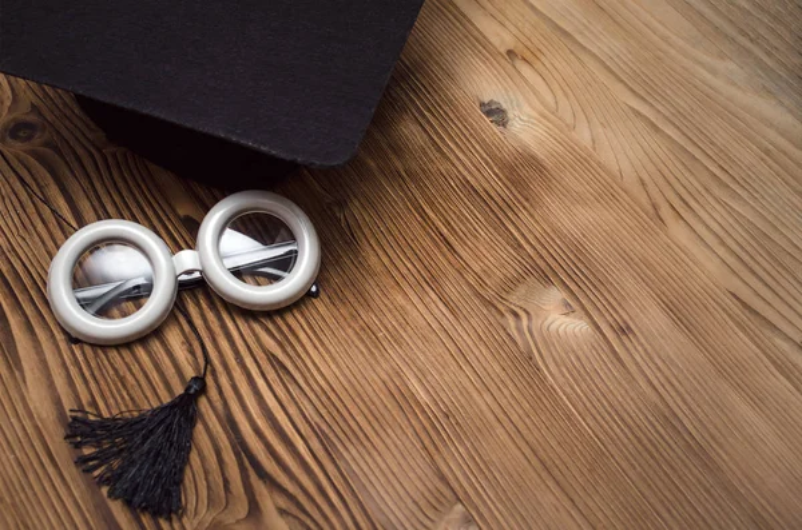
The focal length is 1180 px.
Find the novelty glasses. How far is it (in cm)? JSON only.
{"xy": [151, 277], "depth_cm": 61.8}
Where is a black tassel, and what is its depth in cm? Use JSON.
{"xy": [141, 451], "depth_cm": 59.6}
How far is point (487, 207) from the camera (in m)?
0.668
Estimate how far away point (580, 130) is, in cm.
69.6
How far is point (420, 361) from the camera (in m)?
0.634
